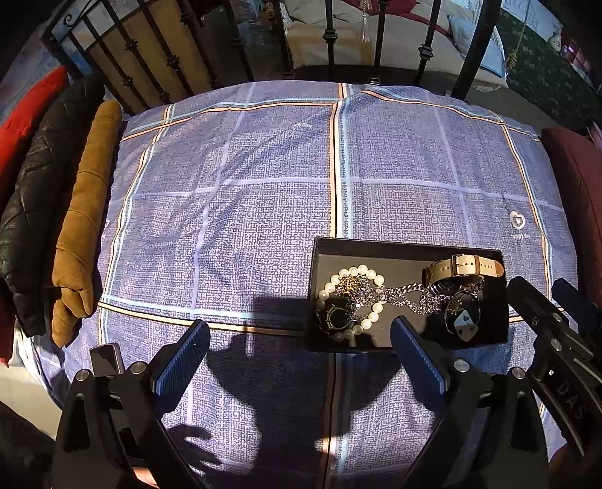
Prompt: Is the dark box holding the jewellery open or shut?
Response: The box is open.

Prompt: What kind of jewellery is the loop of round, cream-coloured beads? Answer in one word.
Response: Bracelet

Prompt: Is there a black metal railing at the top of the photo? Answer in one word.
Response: Yes

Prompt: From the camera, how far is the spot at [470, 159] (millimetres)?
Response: approximately 244 millimeters

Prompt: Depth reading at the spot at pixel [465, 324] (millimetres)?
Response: approximately 191 millimeters

